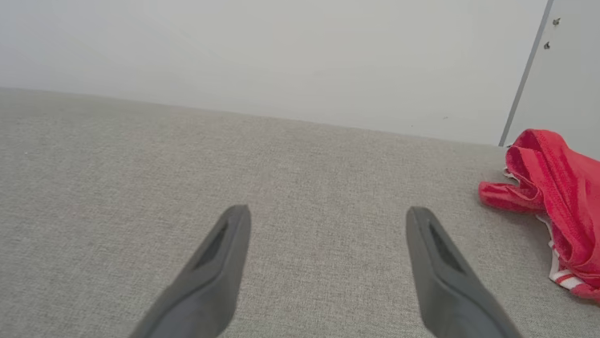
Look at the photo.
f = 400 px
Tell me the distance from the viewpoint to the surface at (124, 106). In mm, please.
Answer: 472
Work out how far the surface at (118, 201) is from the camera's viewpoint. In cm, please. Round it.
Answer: 30
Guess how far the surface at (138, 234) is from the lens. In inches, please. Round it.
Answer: 11
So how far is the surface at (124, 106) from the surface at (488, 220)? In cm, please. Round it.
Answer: 41
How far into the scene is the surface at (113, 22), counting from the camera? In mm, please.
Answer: 647
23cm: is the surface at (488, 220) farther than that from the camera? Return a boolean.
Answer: true
